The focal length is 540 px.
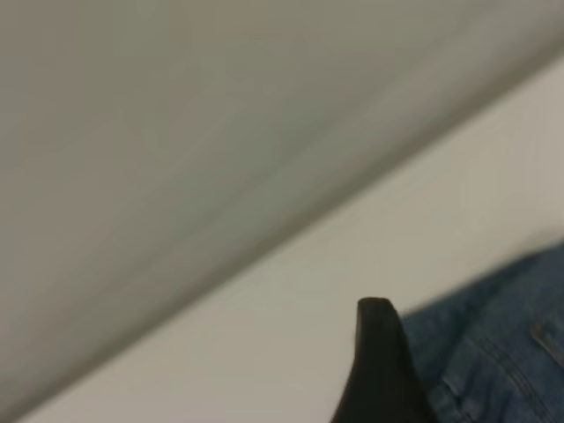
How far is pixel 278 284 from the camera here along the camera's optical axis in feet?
2.001

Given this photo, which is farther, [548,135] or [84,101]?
[548,135]

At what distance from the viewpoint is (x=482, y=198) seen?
0.590 meters

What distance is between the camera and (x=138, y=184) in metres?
0.516

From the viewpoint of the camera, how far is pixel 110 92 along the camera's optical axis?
1.396 feet

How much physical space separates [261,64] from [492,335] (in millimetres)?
337

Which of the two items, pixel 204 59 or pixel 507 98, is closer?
pixel 204 59

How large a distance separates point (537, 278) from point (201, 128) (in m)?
0.351

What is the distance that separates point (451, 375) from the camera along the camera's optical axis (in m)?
0.521

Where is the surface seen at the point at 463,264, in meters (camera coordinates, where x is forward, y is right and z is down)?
(0.568, 0.183, 0.048)

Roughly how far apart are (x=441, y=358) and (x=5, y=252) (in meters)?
0.423

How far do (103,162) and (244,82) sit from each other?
14.3 cm

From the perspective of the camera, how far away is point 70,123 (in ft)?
1.412

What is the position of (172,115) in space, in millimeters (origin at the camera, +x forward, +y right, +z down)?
(471, -101, -90)

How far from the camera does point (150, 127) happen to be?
1.544 feet

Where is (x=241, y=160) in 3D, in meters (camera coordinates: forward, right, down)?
(0.561, -0.050, -0.060)

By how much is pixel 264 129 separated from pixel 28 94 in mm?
222

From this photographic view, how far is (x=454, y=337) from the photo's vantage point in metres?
0.536

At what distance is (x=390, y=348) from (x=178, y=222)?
1.655 feet

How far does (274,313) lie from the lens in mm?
598
